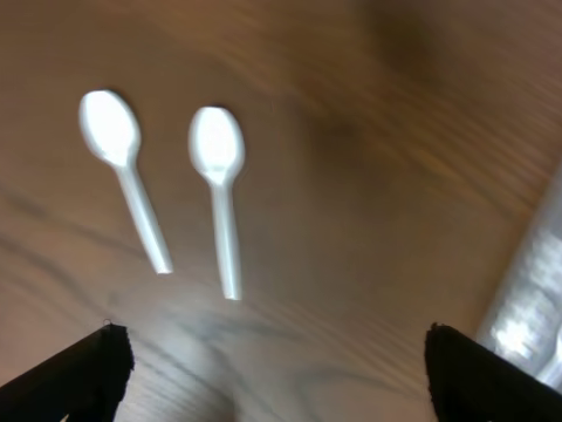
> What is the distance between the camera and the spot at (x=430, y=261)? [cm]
34.6 cm
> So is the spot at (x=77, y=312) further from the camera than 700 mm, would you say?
No
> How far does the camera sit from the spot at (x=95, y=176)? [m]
0.341 m
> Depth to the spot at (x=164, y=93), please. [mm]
345 mm
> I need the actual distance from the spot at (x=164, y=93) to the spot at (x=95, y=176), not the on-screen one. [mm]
98 mm
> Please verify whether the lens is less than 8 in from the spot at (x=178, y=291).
No
